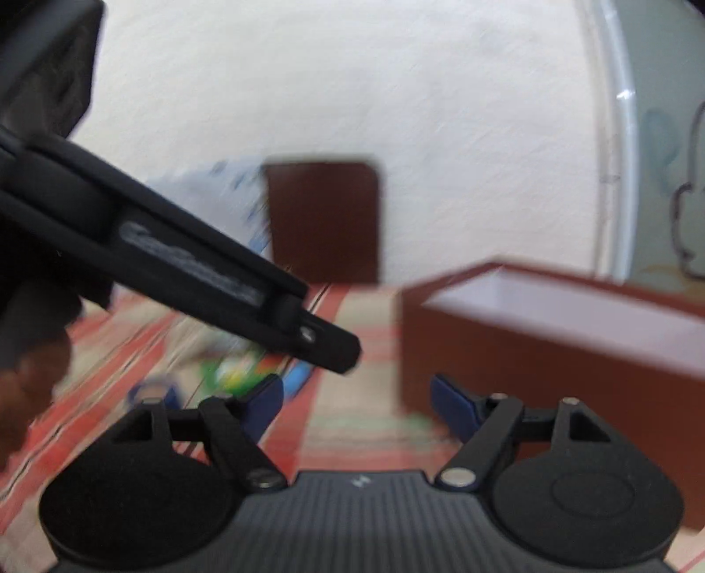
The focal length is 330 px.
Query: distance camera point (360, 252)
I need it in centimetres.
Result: Around 58.9 centimetres
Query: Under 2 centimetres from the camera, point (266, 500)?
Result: No
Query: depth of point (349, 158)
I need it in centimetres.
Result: Around 55.5 centimetres
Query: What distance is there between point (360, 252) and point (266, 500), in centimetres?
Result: Around 55.5 centimetres
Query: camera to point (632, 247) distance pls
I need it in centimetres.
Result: Around 55.1 centimetres
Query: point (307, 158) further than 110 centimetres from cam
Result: No
